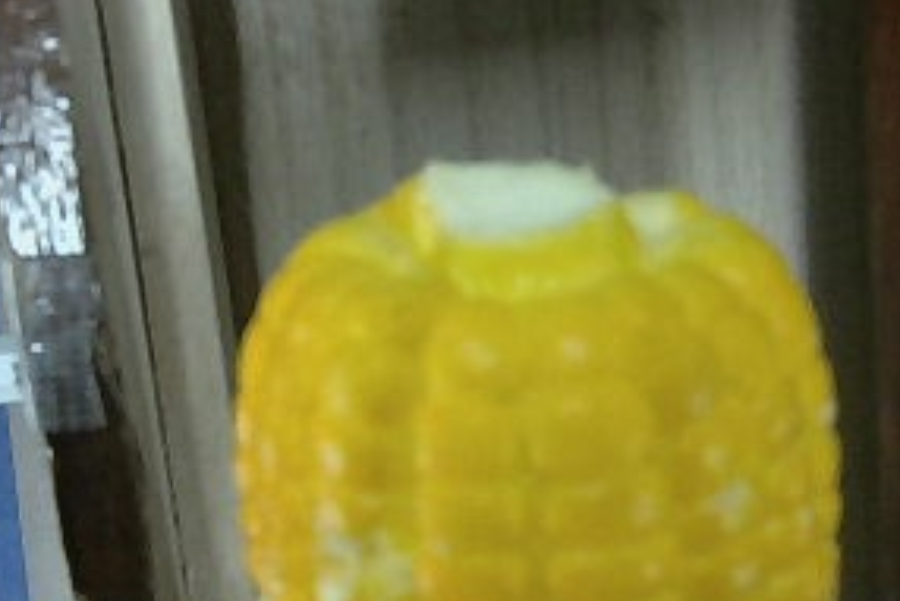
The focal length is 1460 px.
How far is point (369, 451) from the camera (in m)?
0.103
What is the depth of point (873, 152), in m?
0.167
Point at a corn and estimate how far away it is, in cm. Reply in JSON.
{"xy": [542, 445], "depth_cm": 10.2}
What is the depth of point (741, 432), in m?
0.105
